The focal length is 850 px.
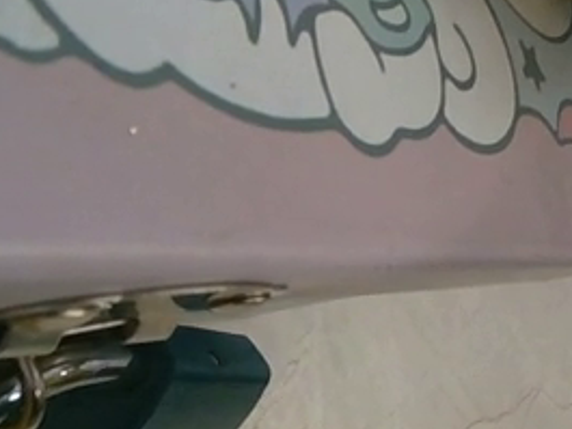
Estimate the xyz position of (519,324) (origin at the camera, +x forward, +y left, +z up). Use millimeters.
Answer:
(240, -67, -31)

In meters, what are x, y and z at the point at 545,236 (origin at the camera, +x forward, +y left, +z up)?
(0.085, -0.026, -0.002)

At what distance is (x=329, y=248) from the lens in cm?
5.7

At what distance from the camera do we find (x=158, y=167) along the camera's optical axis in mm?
46

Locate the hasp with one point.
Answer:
[87, 320]

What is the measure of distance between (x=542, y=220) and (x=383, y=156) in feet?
0.09

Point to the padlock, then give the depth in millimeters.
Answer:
(113,423), 84 millimeters

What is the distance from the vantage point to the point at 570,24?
0.337 feet

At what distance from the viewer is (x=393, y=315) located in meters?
0.19

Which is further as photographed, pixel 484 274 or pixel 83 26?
pixel 484 274

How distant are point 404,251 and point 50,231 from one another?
30 mm

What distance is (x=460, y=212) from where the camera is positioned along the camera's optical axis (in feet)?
0.23

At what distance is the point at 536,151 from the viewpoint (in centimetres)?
8.6

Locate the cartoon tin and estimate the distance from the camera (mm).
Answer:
[3,160], 40 mm

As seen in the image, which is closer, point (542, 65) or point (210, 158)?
point (210, 158)

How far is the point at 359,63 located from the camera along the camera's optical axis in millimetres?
64

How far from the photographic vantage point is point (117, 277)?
0.04 meters

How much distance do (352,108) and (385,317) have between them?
133 mm

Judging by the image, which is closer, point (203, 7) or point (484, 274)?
point (203, 7)
